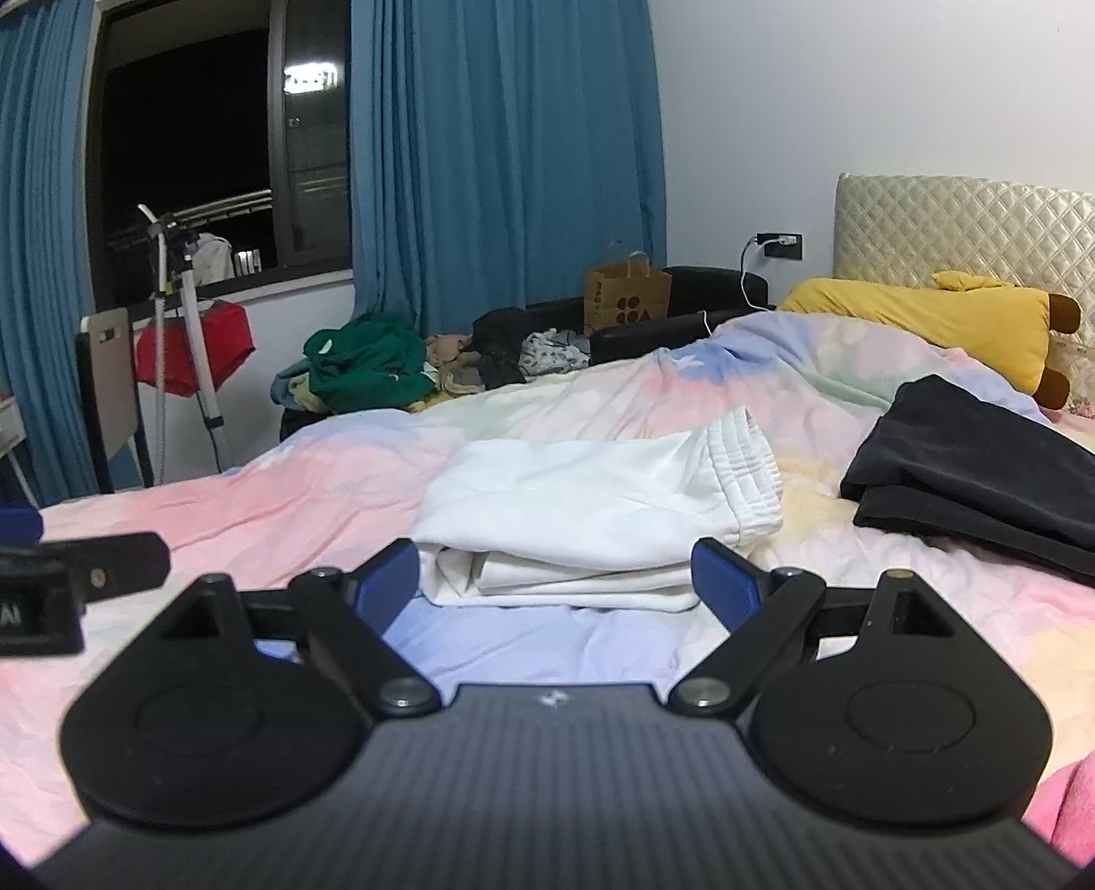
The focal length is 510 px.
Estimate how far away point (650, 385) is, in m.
0.882
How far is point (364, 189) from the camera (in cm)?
168.2
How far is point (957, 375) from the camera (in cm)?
62.0
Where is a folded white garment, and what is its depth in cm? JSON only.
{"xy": [596, 511], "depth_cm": 43.0}
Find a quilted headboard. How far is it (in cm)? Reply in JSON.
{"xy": [959, 226], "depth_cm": 105.3}
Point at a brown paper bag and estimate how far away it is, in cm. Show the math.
Position in the image: (627, 295)
Endpoints: (583, 300), (672, 280)
Size in the image = sqrt((672 - 583)^2 + (300 - 280)^2) = 91 px
True size: about 40.6 cm
Distance = focal length * true size / size in the image = 510 * 40.6 / 91 = 227.5 cm
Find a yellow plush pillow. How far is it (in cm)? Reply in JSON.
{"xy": [931, 322], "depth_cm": 102.7}
